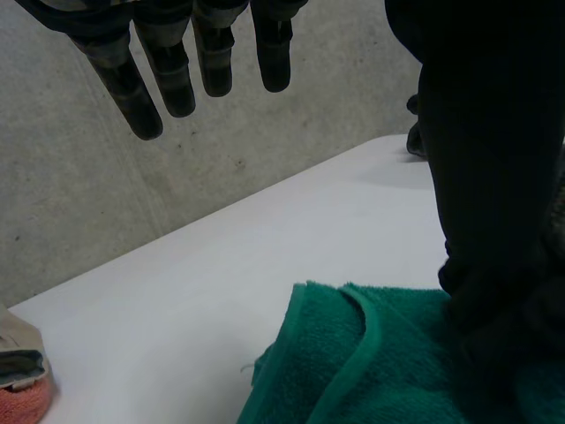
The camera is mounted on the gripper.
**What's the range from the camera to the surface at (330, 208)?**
approx. 0.545 m

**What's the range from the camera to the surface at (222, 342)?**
approx. 0.310 m

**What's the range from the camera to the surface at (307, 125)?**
approx. 0.850 m

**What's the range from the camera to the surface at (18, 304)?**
approx. 0.569 m

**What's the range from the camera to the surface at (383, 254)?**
approx. 0.370 m

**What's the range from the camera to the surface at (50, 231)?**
approx. 0.584 m

